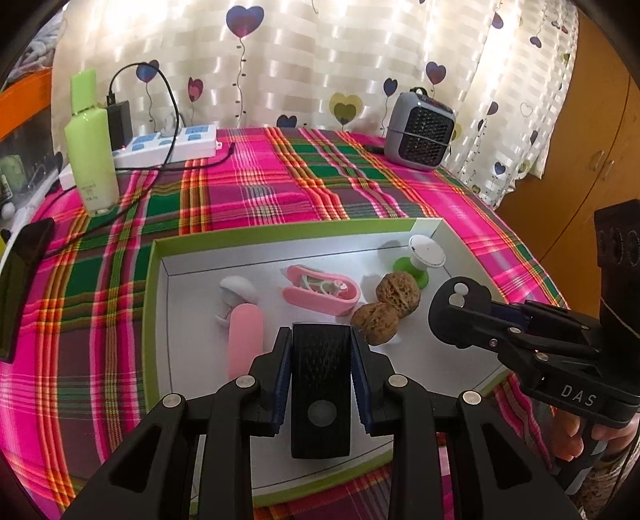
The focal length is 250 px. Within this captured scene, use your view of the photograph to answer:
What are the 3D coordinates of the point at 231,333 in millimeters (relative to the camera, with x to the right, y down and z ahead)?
(-44, 31, 114)

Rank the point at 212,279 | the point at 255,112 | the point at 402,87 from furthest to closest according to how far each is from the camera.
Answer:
the point at 402,87
the point at 255,112
the point at 212,279

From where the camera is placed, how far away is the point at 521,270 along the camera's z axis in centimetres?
26.1

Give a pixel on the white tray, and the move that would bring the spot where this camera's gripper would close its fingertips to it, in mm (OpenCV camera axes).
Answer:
[191,303], offset (-83, -14, 13)

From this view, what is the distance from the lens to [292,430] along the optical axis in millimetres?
96

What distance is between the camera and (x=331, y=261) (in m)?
0.191

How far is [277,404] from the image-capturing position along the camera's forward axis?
0.071 meters

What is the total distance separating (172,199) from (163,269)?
0.106 meters

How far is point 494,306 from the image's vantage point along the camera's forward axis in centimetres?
13.3

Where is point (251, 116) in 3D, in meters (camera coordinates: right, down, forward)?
(-0.128, -0.289, 0.378)

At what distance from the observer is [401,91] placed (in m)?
0.418

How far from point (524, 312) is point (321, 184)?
238 millimetres

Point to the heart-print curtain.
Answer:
(320,59)

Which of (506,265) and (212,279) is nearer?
(212,279)

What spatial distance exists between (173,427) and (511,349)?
0.141 metres

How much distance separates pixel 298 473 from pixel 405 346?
10.6 cm

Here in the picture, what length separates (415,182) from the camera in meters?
0.344

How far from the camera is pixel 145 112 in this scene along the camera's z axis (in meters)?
0.298

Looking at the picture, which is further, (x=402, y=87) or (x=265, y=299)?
(x=402, y=87)
